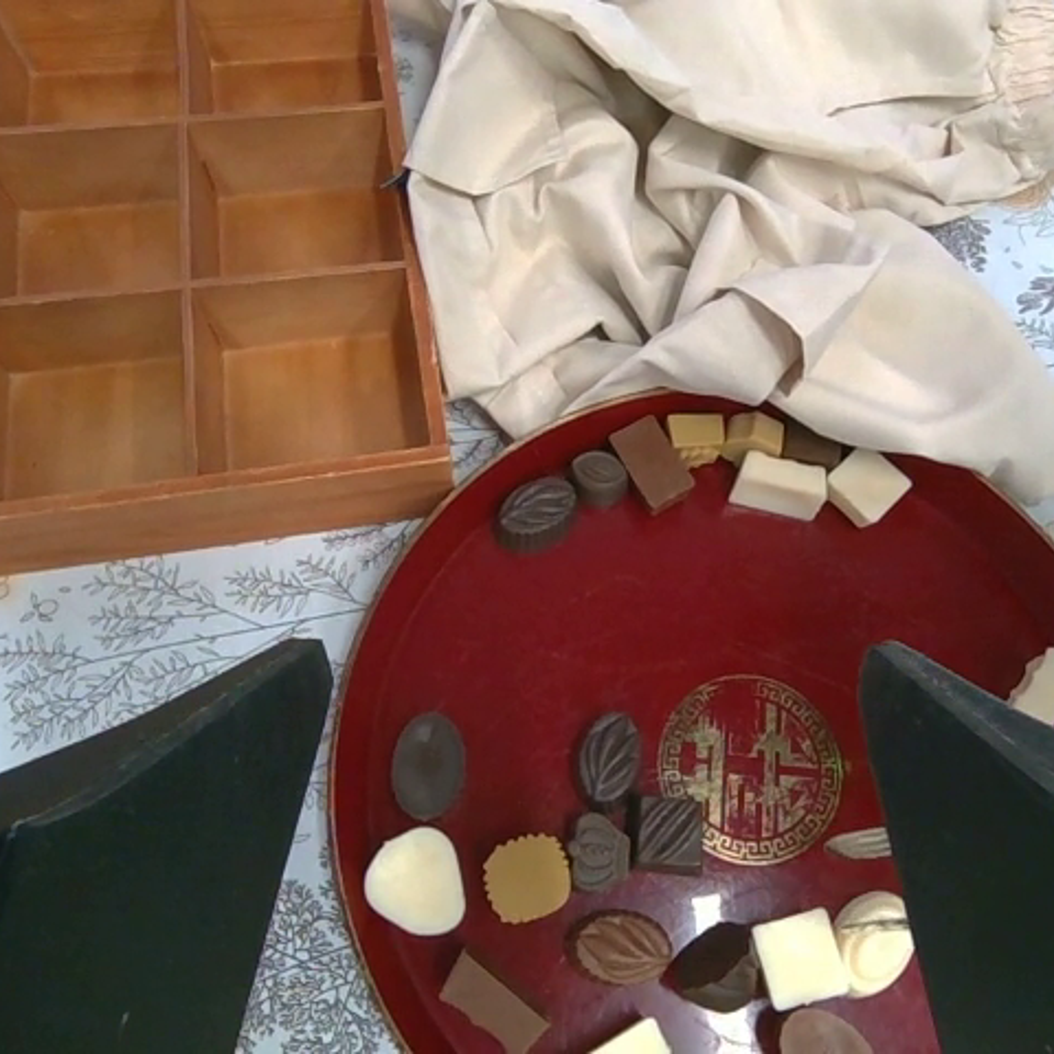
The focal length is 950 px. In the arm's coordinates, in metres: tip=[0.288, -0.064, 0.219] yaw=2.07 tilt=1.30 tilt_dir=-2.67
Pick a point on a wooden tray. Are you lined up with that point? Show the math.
Wooden tray: pixel (703, 613)
Spot straight below the gripper: (548, 827)
Error right in the picture ≈ 0.059 m
Error up in the picture ≈ 0.082 m
Picture right, in the arm's axes = (cos(yaw), sin(yaw)) = (cos(2.07), sin(2.07)) = (-0.479, 0.878)
Picture up, in the arm's axes = (-sin(yaw), cos(yaw)) = (-0.878, -0.479)
Move = error right * picture right + error up * picture up = 0.059 * (-0.479, 0.878) + 0.082 * (-0.878, -0.479) = (-0.100, 0.013) m
New position = tip + move = (0.288, -0.064) + (-0.100, 0.013) = (0.188, -0.051) m
Distance to move = sqrt((-0.100)^2 + 0.013^2) = 0.101 m
Lined up (within 0.02 m)? 0.101 >= 0.02, so no
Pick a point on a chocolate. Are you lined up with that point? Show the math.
Chocolate: pixel (431, 758)
Spot straight below the gripper: (548, 827)
Error right in the picture ≈ -0.041 m
Error up in the picture ≈ 0.020 m
Picture right, in the arm's axes = (cos(yaw), sin(yaw)) = (cos(2.07), sin(2.07)) = (-0.479, 0.878)
Picture up, in the arm's axes = (-sin(yaw), cos(yaw)) = (-0.878, -0.479)
Move = error right * picture right + error up * picture up = -0.041 * (-0.479, 0.878) + 0.020 * (-0.878, -0.479) = (0.002, -0.046) m
New position = tip + move = (0.288, -0.064) + (0.002, -0.046) = (0.290, -0.110) m
Distance to move = sqrt(0.002^2 + (-0.046)^2) = 0.046 m
Lined up (within 0.02 m)? 0.046 >= 0.02, so no
